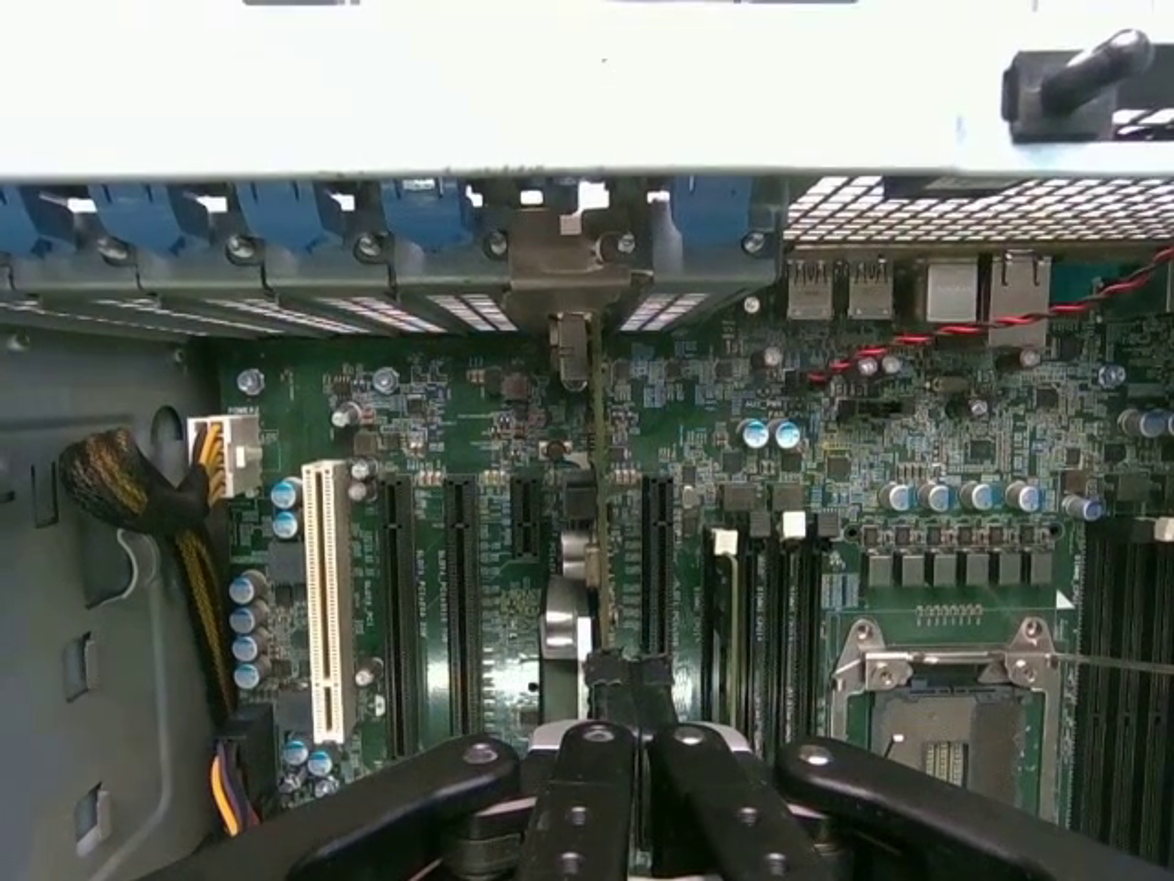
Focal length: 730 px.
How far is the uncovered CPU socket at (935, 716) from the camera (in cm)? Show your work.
True size ~ 7.7 cm
Edge pixels: (829, 714), (1058, 719)
Size in the image = sqrt((1058 - 829)**2 + (719 - 714)**2) = 229 px
Depth = focal length * true size / size in the image = 730 * 7.7 / 229 = 24.5 cm
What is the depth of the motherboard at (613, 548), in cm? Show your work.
True size ~ 27.6 cm
Edge pixels: (231, 540), (1087, 560)
Size in the image = sqrt((1087 - 231)**2 + (560 - 540)**2) = 856 px
Depth = focal length * true size / size in the image = 730 * 27.6 / 856 = 23.5 cm
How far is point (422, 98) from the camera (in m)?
0.073
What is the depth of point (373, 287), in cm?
11.8
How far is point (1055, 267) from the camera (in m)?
0.215
